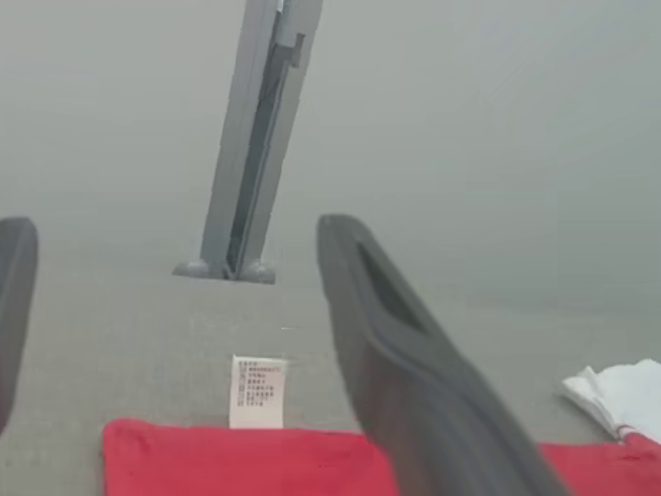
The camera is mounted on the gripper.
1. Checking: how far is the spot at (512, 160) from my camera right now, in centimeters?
Approx. 82.7cm.
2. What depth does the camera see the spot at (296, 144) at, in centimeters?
Approx. 76.0cm.
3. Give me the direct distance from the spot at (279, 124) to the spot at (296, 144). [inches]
Approx. 1.3in.
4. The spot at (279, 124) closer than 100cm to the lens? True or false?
True.
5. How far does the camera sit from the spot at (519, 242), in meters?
Approx. 0.880m.
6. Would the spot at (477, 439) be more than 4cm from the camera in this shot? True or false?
True.
